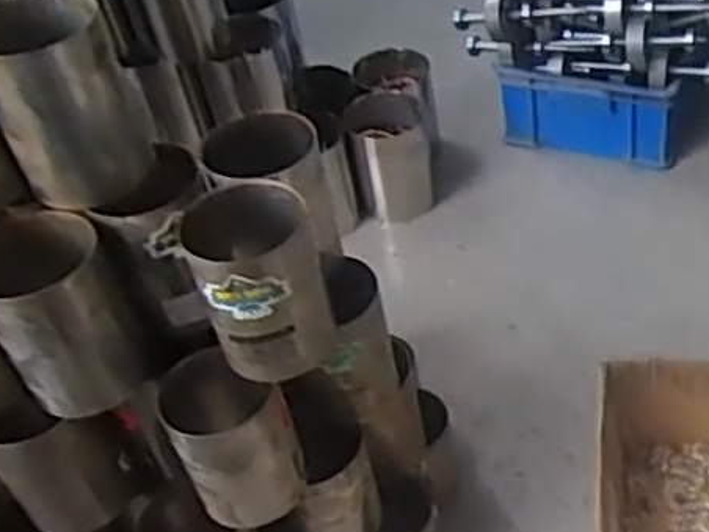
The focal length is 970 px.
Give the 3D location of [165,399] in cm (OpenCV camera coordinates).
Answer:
(-15.1, 11.0, 83.6)

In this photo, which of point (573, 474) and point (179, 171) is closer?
point (179, 171)

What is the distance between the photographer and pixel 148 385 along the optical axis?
81.5cm

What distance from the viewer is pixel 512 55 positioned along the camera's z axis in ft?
4.741

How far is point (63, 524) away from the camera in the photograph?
89.2 centimetres

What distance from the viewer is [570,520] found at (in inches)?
44.18

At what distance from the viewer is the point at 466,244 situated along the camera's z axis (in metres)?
1.367

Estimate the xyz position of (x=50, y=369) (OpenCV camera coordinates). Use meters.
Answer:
(-0.219, 0.077, 0.770)

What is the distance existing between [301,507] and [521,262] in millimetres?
548

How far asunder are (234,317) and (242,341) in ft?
0.086

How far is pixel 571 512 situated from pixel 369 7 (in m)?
1.160

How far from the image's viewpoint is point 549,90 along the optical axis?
1429 mm

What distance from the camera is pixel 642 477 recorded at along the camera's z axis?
1077 mm

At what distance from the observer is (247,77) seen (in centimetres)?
132.4

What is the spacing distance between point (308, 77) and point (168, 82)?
0.681 feet

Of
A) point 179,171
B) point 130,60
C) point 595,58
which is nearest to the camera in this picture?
point 179,171

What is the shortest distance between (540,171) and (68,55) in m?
0.894

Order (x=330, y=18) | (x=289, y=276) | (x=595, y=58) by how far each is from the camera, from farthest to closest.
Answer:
(x=330, y=18)
(x=595, y=58)
(x=289, y=276)

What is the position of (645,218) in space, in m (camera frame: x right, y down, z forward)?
(0.419, -0.069, 1.355)

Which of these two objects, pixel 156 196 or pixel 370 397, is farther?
pixel 370 397

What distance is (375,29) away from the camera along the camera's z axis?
1943mm

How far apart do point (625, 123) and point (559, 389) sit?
449 millimetres
